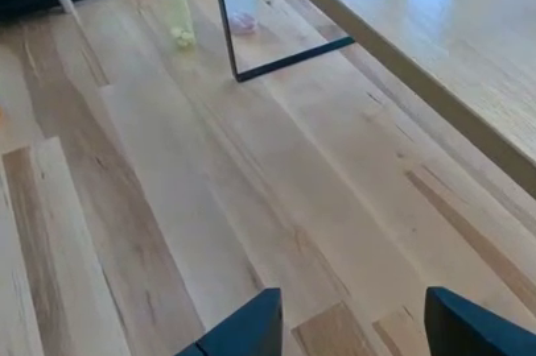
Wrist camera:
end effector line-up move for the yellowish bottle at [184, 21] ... 5.7 inches to the left, 4.1 inches up
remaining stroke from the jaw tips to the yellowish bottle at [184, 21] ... 14.8 inches
